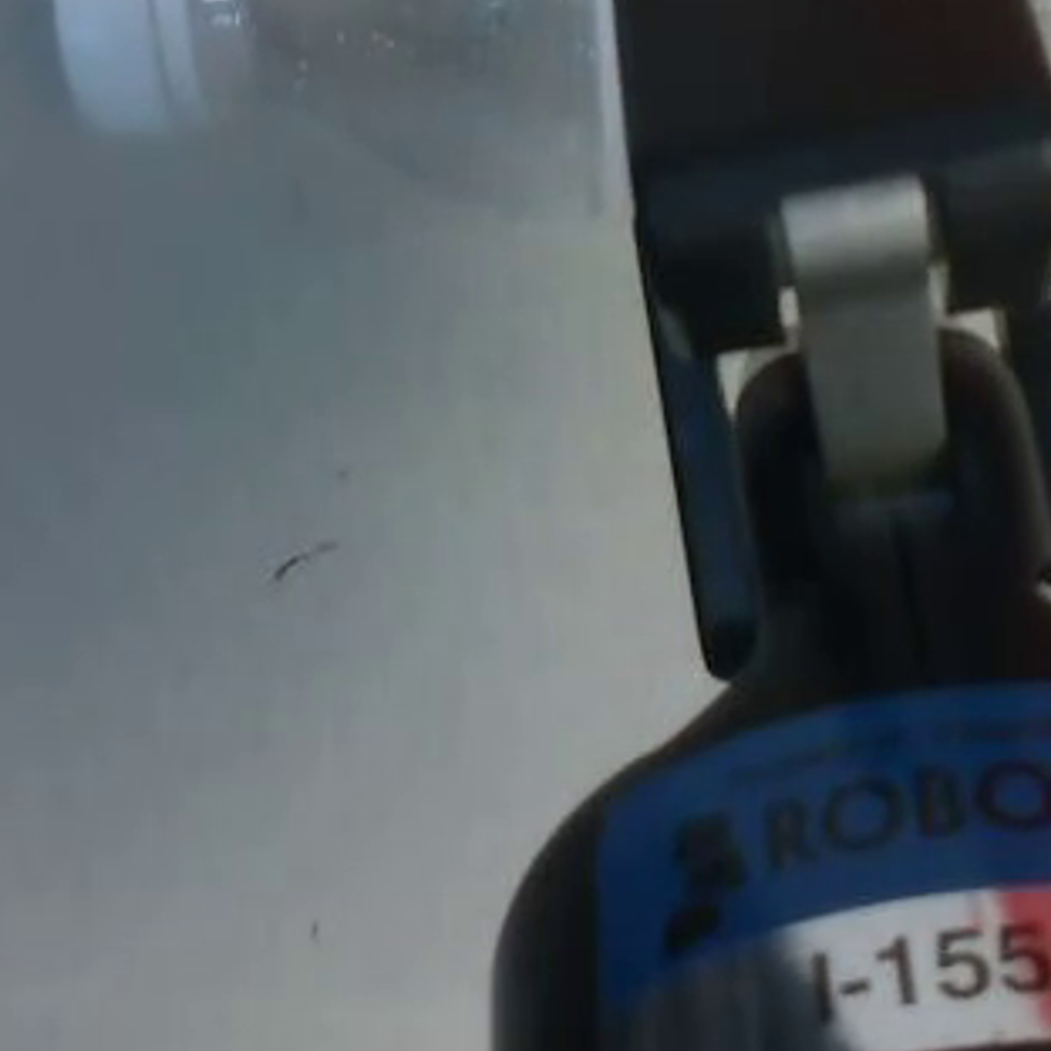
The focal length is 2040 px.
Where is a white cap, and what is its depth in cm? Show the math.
Position in the image: (146, 1)
Edge pixels: (59, 30), (239, 5)
Span in pixels = √((239 - 59)² + (30 - 5)²) = 182 px
True span ≈ 2.5 cm
Distance from the camera = focal length · true span / span in pixels = 2040 · 2.5 / 182 = 28.0 cm
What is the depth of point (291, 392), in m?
0.379
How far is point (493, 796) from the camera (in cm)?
45.9
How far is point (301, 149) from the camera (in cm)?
34.4
